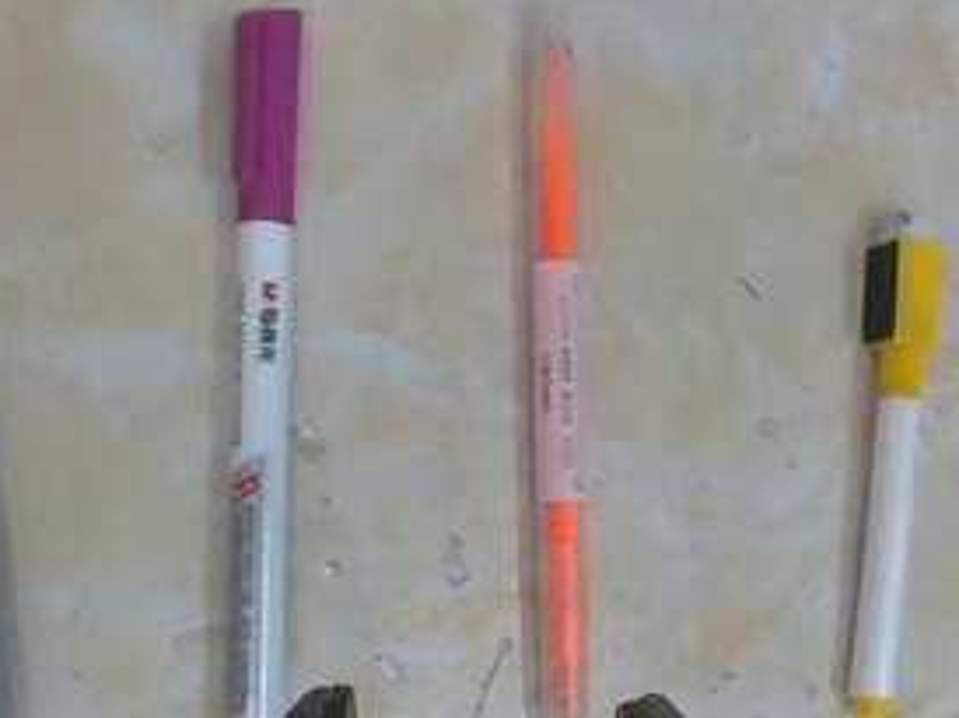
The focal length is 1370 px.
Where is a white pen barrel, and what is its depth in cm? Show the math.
Pixel: (873, 674)
Endpoints: (869, 713), (902, 396)
Apparent span = √((902 − 869)² + (713 − 396)²) = 319 px
True span ≈ 7.1 cm
Distance = focal length × true span / apparent span = 1370 × 7.1 / 319 = 30.5 cm
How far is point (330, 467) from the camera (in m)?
0.266
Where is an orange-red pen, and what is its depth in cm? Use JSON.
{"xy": [554, 281], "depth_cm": 27.3}
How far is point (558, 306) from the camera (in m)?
0.274
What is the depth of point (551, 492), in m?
0.275
